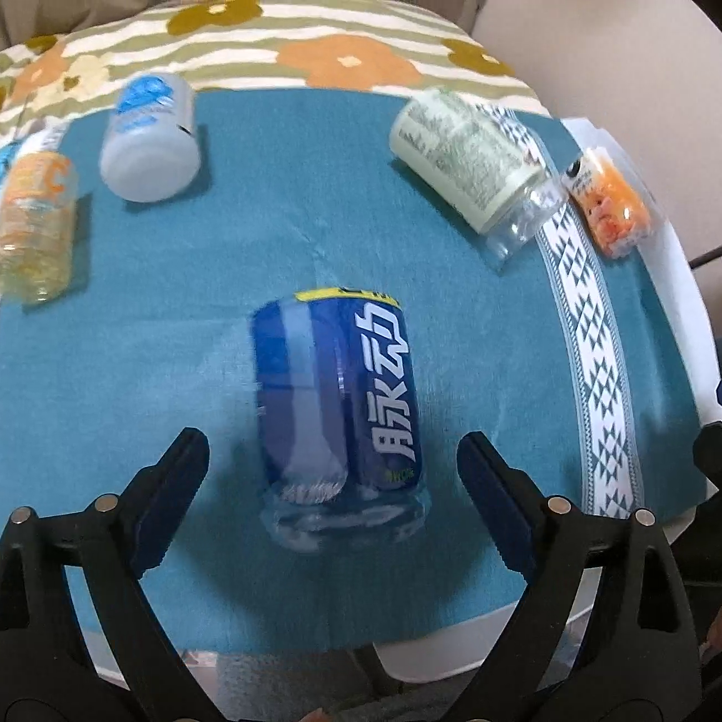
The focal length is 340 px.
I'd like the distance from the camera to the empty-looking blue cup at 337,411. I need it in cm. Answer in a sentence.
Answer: In camera coordinates, the empty-looking blue cup at 337,411 has a depth of 10.2 centimetres.
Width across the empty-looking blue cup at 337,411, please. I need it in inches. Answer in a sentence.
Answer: Measured across, the empty-looking blue cup at 337,411 comes to 2.2 inches.
